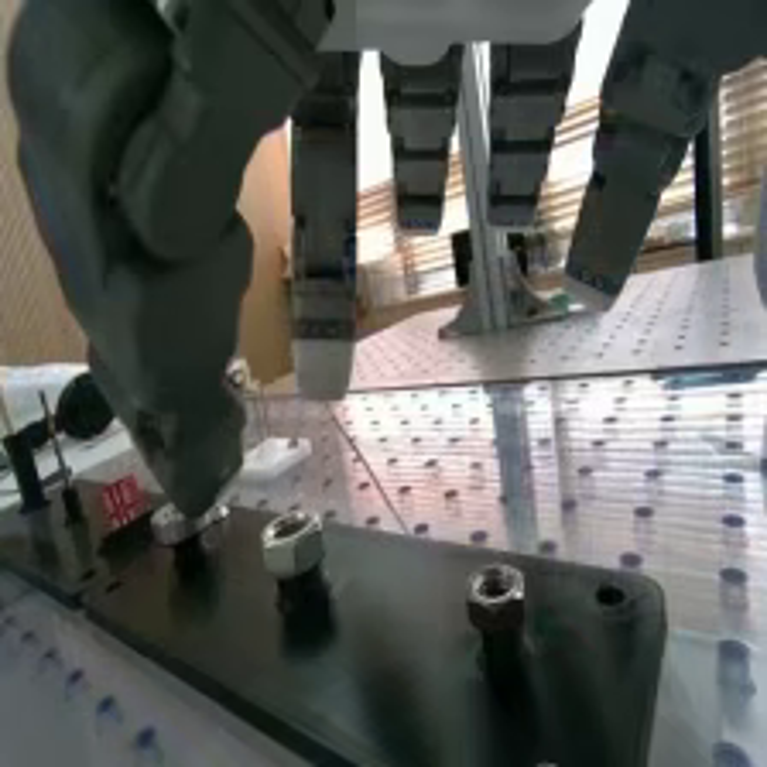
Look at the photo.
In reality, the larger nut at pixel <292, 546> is 0.7 inches wide.
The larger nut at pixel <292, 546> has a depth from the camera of 5.7 inches.
